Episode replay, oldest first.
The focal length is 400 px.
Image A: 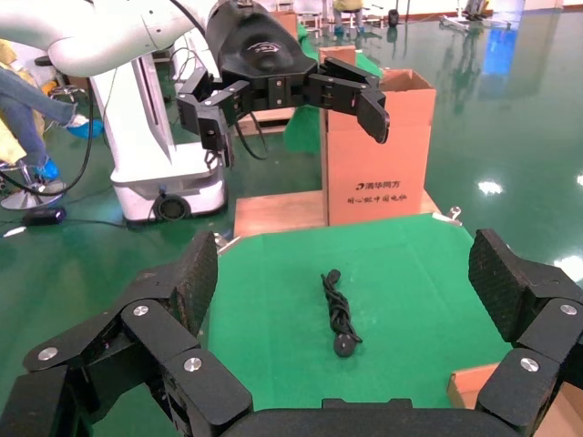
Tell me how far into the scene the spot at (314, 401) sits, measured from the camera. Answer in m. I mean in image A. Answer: 0.60 m
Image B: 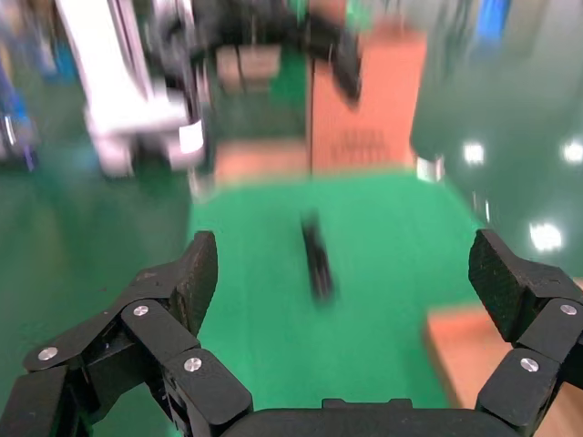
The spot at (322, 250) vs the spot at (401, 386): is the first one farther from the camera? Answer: Yep
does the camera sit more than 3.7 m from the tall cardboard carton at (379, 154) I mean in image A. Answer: Nope
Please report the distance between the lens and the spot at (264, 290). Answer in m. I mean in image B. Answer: 0.62 m
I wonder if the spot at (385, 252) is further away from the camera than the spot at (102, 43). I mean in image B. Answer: Nope
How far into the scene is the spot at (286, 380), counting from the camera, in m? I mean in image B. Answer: 0.52 m
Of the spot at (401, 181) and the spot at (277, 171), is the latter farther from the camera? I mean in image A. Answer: Yep
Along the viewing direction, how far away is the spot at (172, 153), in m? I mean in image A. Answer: 2.27 m
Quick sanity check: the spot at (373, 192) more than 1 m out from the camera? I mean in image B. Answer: Nope
